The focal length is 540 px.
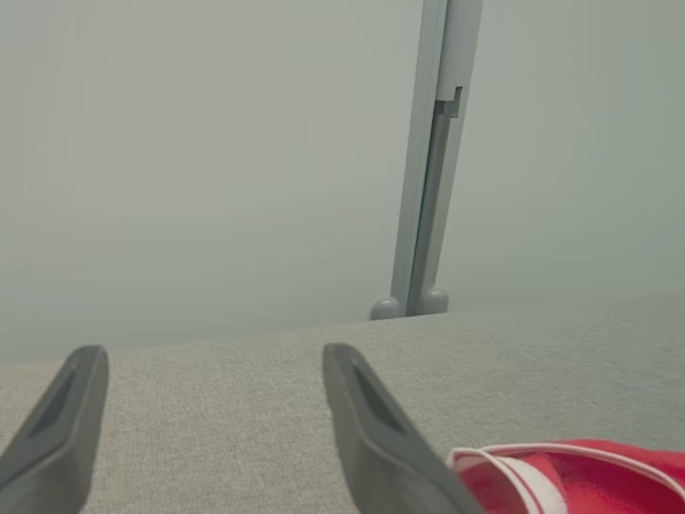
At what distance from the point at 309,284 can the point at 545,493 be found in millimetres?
528

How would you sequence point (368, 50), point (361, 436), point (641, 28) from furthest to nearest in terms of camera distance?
point (641, 28)
point (368, 50)
point (361, 436)

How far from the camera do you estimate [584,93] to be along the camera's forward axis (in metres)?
0.757

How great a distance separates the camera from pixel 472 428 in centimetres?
30.2

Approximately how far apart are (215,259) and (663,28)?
61.0 centimetres

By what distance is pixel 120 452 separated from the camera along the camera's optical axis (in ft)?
0.855

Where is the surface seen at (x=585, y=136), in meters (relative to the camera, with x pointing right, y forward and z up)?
(0.302, 0.779, 0.150)

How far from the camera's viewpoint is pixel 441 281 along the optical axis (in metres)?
0.792

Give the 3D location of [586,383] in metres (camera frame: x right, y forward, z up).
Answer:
(0.147, 0.357, -0.078)

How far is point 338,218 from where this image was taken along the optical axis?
692mm

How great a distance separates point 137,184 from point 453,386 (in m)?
0.413

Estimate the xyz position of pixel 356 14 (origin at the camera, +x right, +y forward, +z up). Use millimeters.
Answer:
(12, 620, 257)

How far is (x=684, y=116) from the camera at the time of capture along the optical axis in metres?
0.818

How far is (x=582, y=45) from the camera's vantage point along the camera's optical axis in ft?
2.407

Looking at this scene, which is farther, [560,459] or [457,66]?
[457,66]

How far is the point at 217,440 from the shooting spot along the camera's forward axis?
27.5cm

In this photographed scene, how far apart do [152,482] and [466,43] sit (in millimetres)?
610

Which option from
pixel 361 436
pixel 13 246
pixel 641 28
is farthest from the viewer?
pixel 641 28

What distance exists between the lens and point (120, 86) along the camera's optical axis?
54.7 centimetres

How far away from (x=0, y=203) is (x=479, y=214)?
0.593 m

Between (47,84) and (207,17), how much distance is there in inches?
6.97

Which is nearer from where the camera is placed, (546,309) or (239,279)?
(546,309)

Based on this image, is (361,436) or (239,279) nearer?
(361,436)
